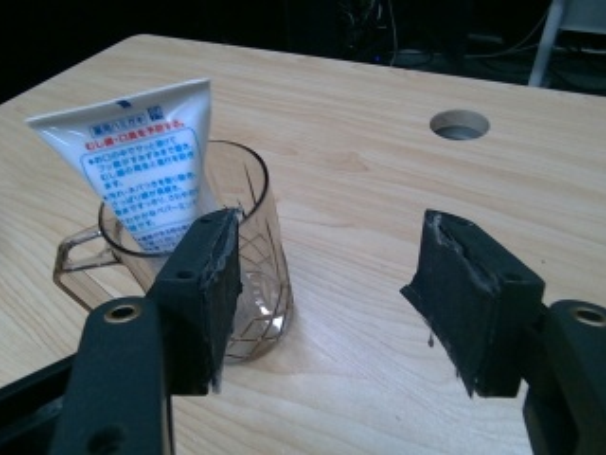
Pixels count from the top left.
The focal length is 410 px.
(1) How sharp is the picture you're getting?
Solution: Slightly soft and grainy.
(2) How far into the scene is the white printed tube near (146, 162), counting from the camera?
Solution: The depth is 14.8cm.
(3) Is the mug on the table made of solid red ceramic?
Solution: No, it's see-through and brownish.
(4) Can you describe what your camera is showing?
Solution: A white tube with Japanese writing stands in a transparent brown mug on a light wood-grain table, with my black gripper fingers open in front.
